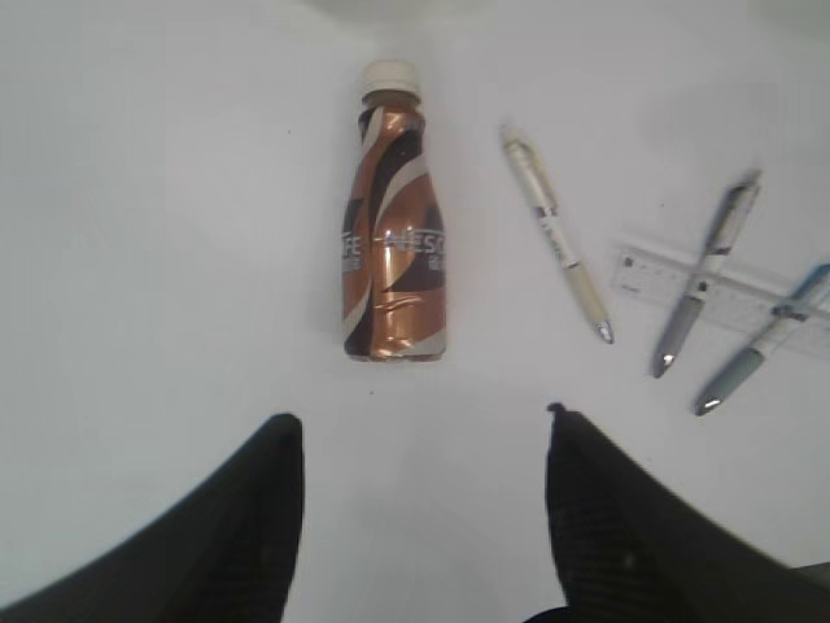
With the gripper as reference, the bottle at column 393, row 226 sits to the left.
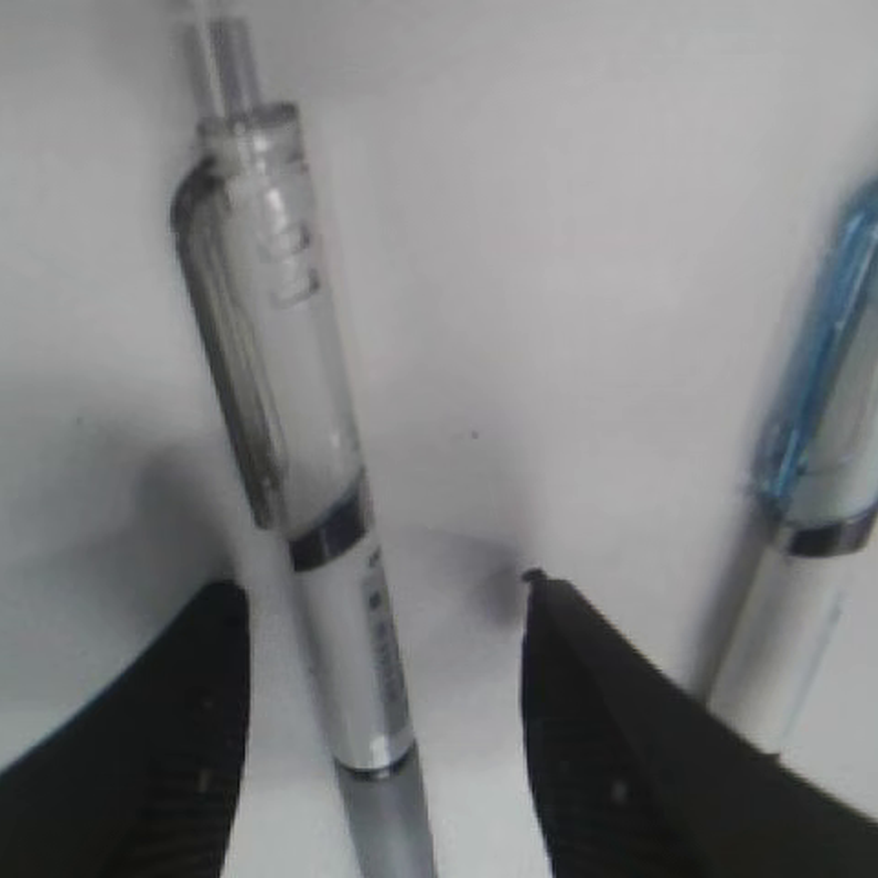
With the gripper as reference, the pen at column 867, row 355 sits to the right.
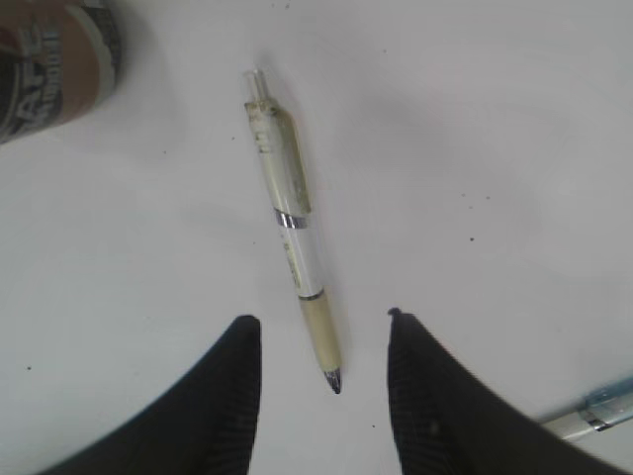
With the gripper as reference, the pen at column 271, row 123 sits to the left.
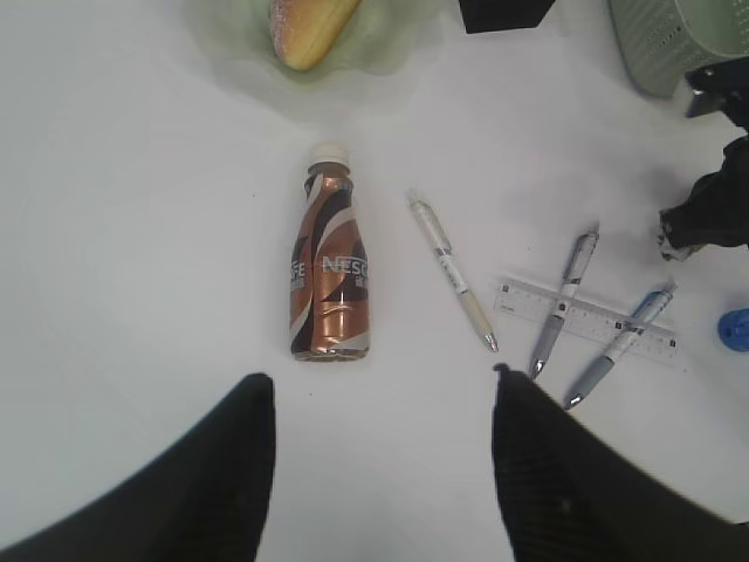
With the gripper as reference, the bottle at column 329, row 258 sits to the left.
